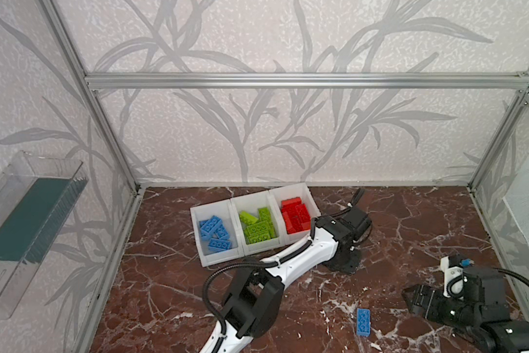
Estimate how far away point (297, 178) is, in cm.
125.7
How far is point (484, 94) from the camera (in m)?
1.023
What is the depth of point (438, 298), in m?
0.719
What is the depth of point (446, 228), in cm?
111.8
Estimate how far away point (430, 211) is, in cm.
116.8
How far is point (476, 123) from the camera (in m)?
1.096
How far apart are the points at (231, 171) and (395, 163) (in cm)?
55.9
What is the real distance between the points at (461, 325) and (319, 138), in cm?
68.7
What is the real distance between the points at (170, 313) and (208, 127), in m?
0.553
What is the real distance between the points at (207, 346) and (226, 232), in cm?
45.3
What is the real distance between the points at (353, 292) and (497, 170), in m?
0.641
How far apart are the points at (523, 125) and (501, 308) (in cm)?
67.4
